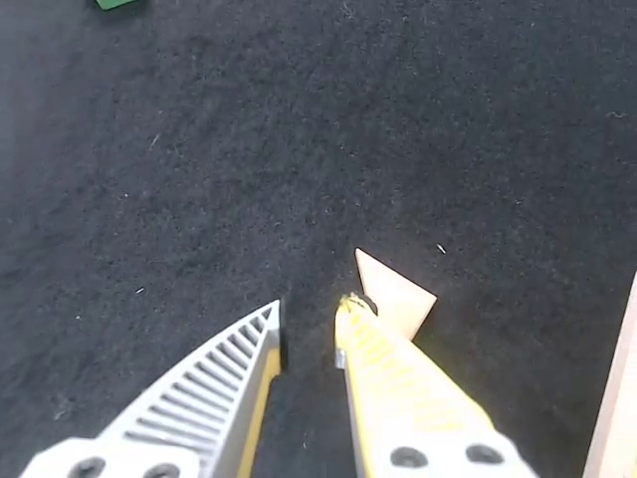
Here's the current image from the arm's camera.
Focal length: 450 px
please estimate depth for the small wood-coloured triangle at [398, 297]
16.4cm
Is the distance from the camera to the spot at pixel [585, 198] greater than the distance to the tray at [617, 397]?
yes
Say which is nearer to the lens: the spot at pixel [516, 373] or the spot at pixel [34, 193].
the spot at pixel [516, 373]
Taking the spot at pixel [590, 290] as the reference, how far behind it is the spot at pixel [336, 142] in depth?
3.1cm
